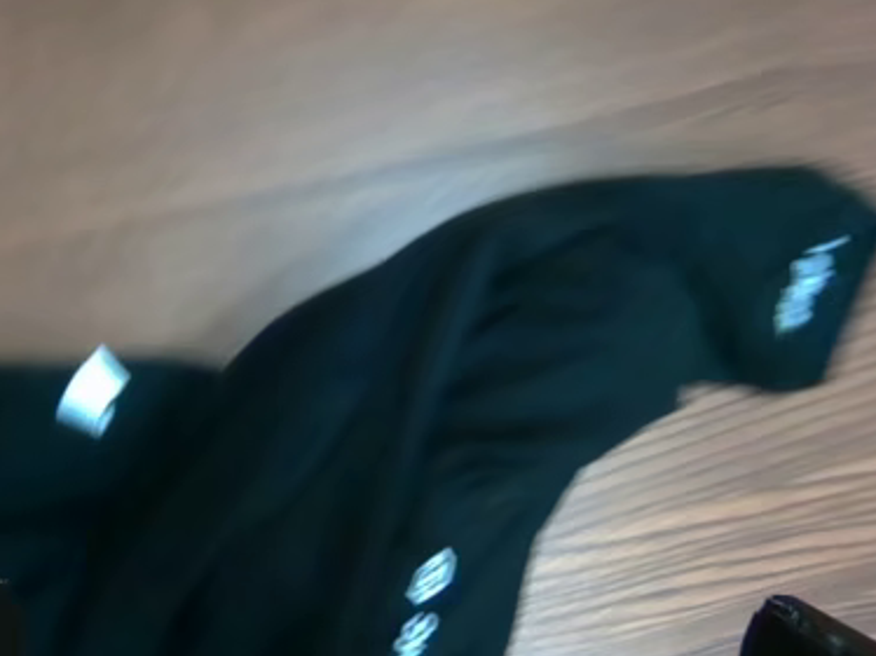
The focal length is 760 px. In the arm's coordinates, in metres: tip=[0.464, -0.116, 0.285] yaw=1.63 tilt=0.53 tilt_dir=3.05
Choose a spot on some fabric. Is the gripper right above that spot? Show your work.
Fabric: at (258, 551)
Going straight down, the gripper lands at: (337, 463)
Error right in the picture ≈ -0.037 m
Error up in the picture ≈ -0.042 m
Picture right, in the arm's axes = (cos(yaw), sin(yaw)) = (cos(1.63), sin(1.63)) = (-0.059, 0.998)
Picture up, in the arm's axes = (-sin(yaw), cos(yaw)) = (-0.998, -0.059)
Move = error right · picture right + error up · picture up = -0.037 · (-0.059, 0.998) + (-0.042) · (-0.998, -0.059) = (0.044, -0.034) m
Goal = tip + move = (0.464, -0.116) + (0.044, -0.034) = (0.508, -0.150) m
Distance to move = √(0.044² + (-0.034)²) = 0.056 m
Lined up (within 0.02 m)? 0.056 ≥ 0.02, so no
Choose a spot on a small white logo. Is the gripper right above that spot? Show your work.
Small white logo: at (816, 265)
Going straight down, the gripper lands at: (337, 463)
Error right in the picture ≈ 0.253 m
Error up in the picture ≈ 0.103 m
Picture right, in the arm's axes = (cos(yaw), sin(yaw)) = (cos(1.63), sin(1.63)) = (-0.059, 0.998)
Picture up, in the arm's axes = (-sin(yaw), cos(yaw)) = (-0.998, -0.059)
Move = error right · picture right + error up · picture up = 0.253 · (-0.059, 0.998) + 0.103 · (-0.998, -0.059) = (-0.118, 0.246) m
Goal = tip + move = (0.464, -0.116) + (-0.118, 0.246) = (0.346, 0.130) m
Distance to move = √((-0.118)² + 0.246²) = 0.273 m
Lined up (within 0.02 m)? 0.273 ≥ 0.02, so no
